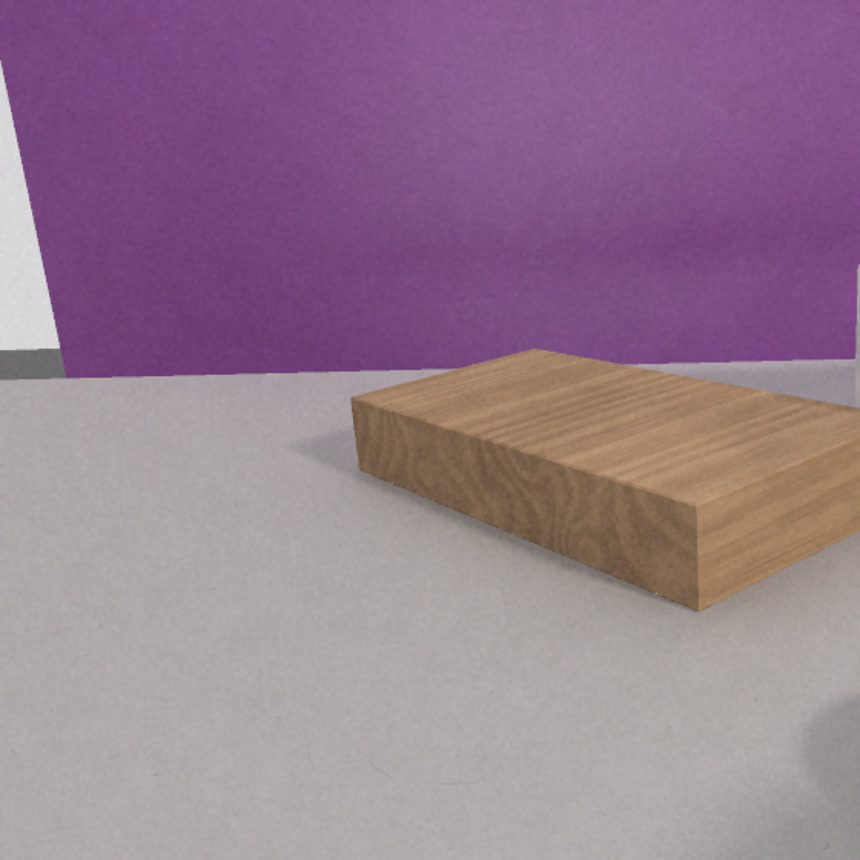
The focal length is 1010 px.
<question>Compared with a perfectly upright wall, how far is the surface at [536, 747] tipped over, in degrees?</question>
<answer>about 90 degrees</answer>
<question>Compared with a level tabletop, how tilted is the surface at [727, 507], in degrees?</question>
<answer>about 90 degrees</answer>
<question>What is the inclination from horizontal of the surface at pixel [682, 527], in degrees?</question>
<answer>about 90 degrees</answer>
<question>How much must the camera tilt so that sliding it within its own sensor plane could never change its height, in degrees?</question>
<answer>about 73 degrees</answer>
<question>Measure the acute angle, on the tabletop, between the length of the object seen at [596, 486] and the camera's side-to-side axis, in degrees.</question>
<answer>about 55 degrees</answer>
